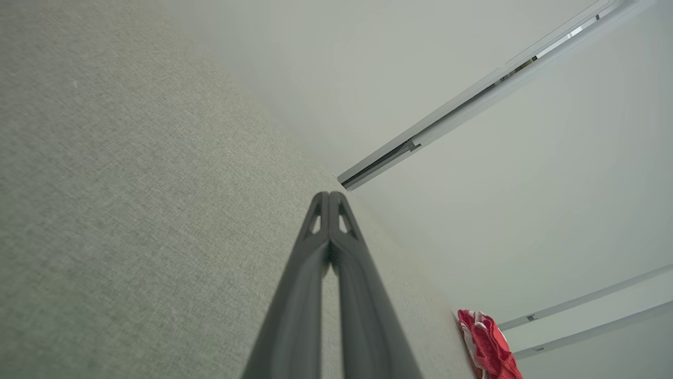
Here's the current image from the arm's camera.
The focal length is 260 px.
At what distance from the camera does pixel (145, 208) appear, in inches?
roughly 6.6in
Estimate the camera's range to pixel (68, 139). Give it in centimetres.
roughly 15.2cm
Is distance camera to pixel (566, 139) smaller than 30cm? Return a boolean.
false
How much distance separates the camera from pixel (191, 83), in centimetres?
roughly 28.1cm
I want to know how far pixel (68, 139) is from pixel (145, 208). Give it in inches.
roughly 2.4in
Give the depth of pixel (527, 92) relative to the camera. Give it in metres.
roughly 0.658m
